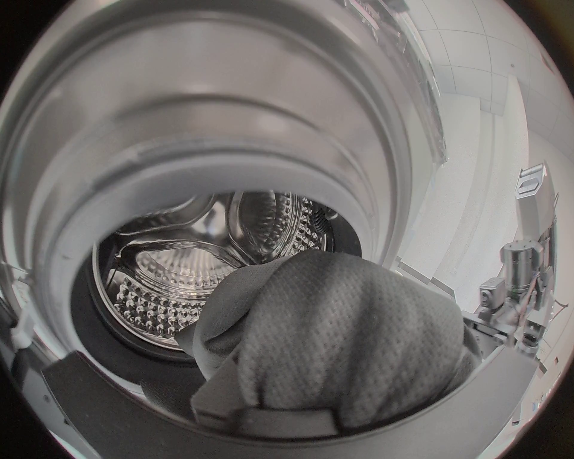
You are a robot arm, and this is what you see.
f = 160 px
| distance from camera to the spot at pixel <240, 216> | 37.0 cm |
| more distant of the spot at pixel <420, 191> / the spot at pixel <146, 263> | The spot at pixel <146, 263> |
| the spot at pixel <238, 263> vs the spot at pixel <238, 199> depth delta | 6.4 cm |
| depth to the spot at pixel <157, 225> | 27.9 cm |
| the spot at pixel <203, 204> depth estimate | 31.1 cm |
